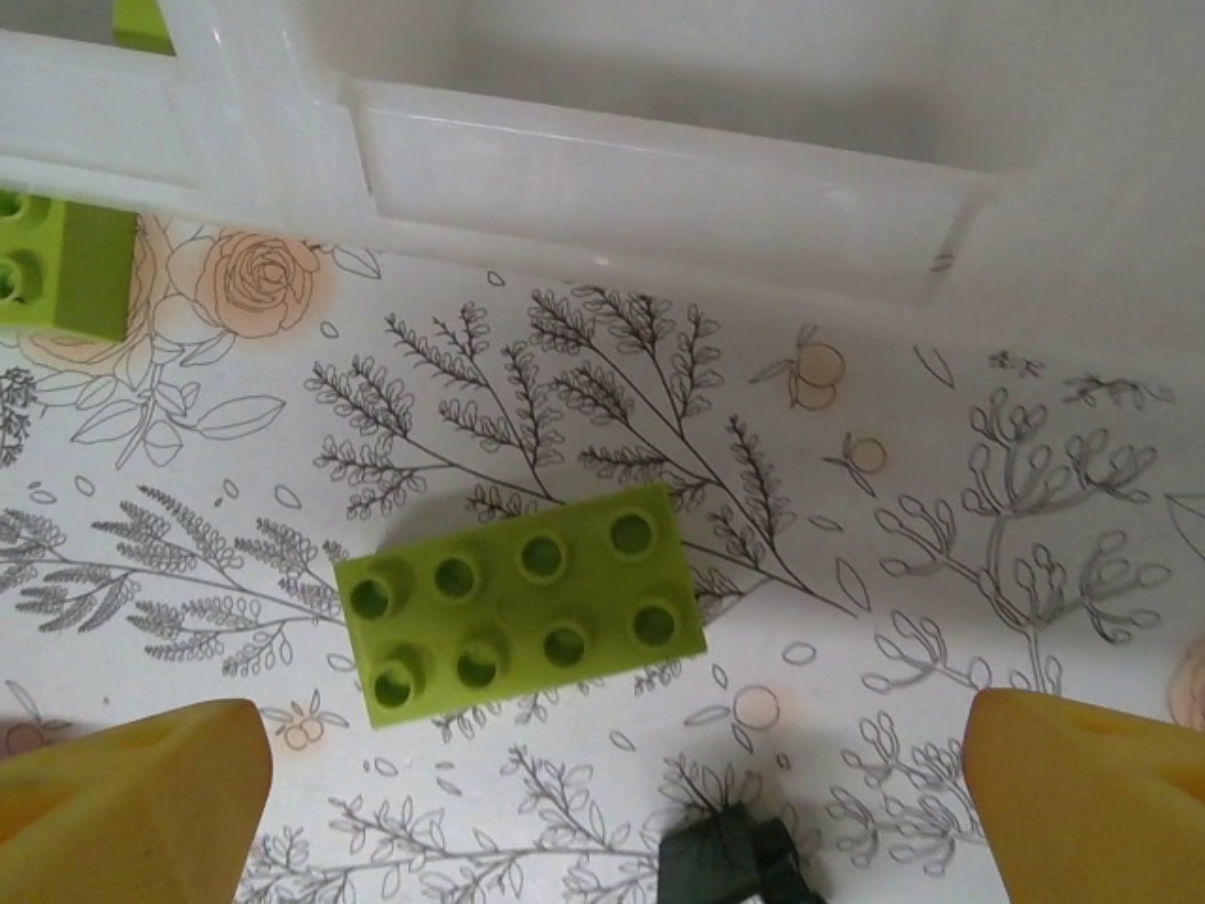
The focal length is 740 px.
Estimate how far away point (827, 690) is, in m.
0.145
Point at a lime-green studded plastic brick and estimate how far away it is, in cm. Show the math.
Position in the image: (541, 601)
Endpoints: (352, 646), (687, 566)
Apparent size = sqrt((687 - 352)^2 + (646 - 566)^2) = 344 px
True size ≈ 6.2 cm
Distance = focal length * true size / apparent size = 740 * 6.2 / 344 = 13.3 cm
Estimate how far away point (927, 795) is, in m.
0.143
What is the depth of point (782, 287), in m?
0.116
